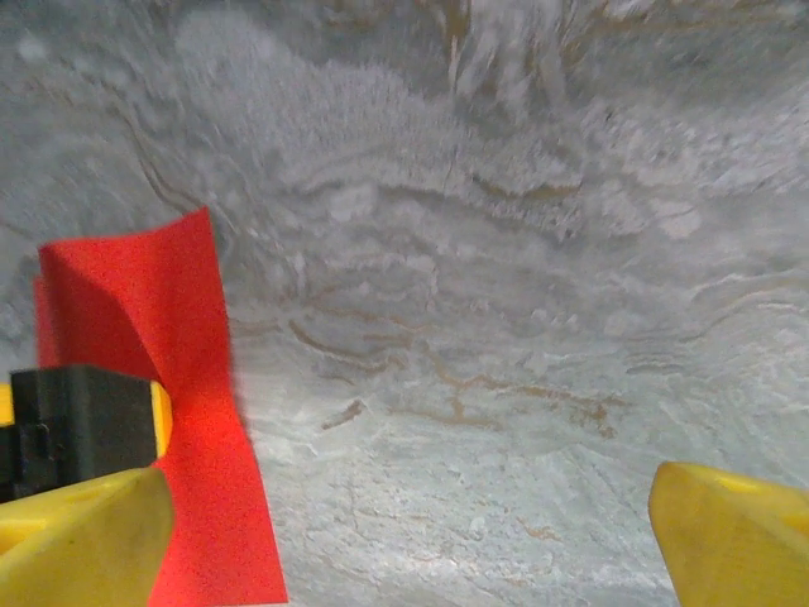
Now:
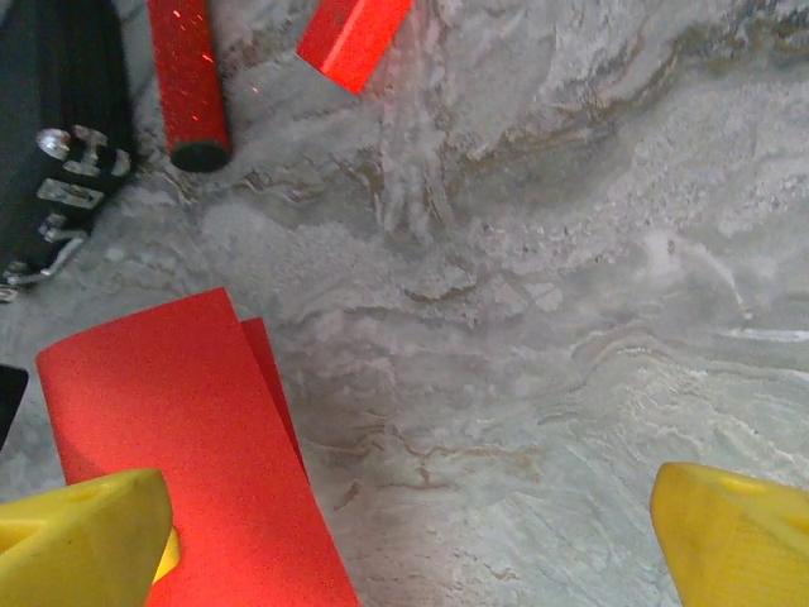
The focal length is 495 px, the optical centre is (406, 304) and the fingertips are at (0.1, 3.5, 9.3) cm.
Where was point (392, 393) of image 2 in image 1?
[430, 303]
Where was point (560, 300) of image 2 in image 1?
[696, 227]
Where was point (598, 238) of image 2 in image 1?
[771, 157]
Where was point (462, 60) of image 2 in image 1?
out of view
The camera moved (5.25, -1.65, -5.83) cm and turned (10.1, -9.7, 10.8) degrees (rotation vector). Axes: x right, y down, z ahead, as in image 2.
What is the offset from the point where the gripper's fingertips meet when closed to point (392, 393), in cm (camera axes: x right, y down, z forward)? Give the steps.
In image 1: (430, 303)
Lens distortion: small
With the camera's turn undone = (430, 303) rotated by (-10.1, 9.7, -10.8) degrees = (524, 379)
Disparity in x = 524 - 392 = 132 px
Pixels from centre = 524 - 406 = 118 px
Depth = (focal length × move right - pixels from centre × move ahead) / disparity = (495 × 5.25 - 118 × (-5.83)) / 132 = (2598.75 - (-687.94)) / 132 = 3286.69 / 132 = 24.9 cm
Right of the camera = (x - centre x) × depth / focal length = (392 - 406) × 24.9 / 495 = -0.7 cm
Down from the camera = (y - centre y) × depth / focal length = (393 - 304) × 24.9 / 495 = 4.5 cm
Offset = (right, down, depth) - fingertips = (-0.7, 4.5, 24.9) - (0.1, 3.5, 9.3) = (-0.8, 1.0, 15.6) cm
If I closed now, would that point be between the fingertips? no
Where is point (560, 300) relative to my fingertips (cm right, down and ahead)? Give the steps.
In image 1: (696, 227)
Lens distortion: small
With the camera's turn undone = (696, 227) rotated by (-10.1, 9.7, -10.8) degrees = (799, 244)
Disparity in x = 799 - 560 = 239 px
Pixels from centre = 799 - 406 = 393 px
Depth = (focal length × move right - pixels from centre × move ahead) / disparity = (495 × 5.25 - 393 × (-5.83)) / 239 = (2598.75 - (-2291.19)) / 239 = 4889.94 / 239 = 20.5 cm
Right of the camera = (x - centre x) × depth / focal length = (560 - 406) × 20.5 / 495 = 6.4 cm
Down from the camera = (y - centre y) × depth / focal length = (300 - 304) × 20.5 / 495 = -0.2 cm
Offset = (right, down, depth) - fingertips = (6.4, -0.2, 20.5) - (0.1, 3.5, 9.3) = (6.3, -3.7, 11.2) cm
If I closed now, would that point be between the fingertips? no
